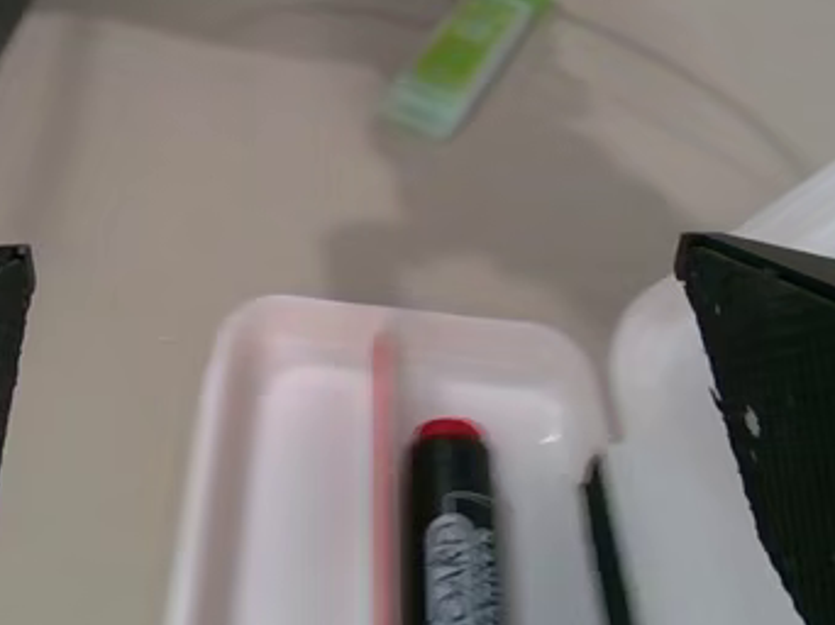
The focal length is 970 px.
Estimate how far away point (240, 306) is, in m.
0.232
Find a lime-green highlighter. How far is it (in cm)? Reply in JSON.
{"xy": [433, 96], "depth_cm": 31.4}
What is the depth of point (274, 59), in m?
0.329
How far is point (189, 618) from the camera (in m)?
0.193
